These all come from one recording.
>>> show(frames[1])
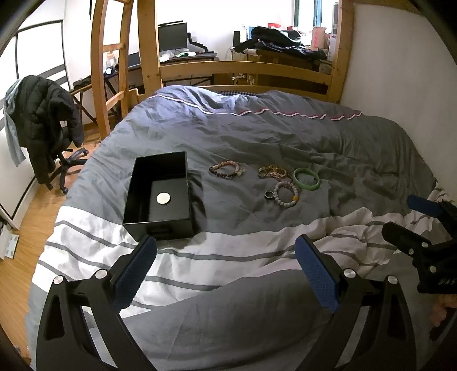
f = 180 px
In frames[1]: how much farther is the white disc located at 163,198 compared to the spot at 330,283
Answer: 302 mm
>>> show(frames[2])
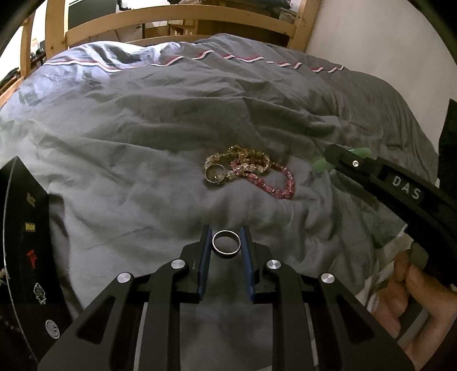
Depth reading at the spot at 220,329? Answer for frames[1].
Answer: 155 mm
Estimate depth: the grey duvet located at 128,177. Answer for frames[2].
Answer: 144 mm
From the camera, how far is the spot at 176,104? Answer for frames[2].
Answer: 173 mm
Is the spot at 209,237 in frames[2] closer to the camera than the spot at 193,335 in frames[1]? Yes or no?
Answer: yes
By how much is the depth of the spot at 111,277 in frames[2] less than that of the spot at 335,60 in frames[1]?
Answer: 590 mm
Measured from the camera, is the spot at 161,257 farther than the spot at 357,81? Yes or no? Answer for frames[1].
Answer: no
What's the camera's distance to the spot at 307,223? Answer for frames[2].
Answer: 152 mm
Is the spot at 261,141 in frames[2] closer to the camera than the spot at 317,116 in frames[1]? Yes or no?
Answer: yes
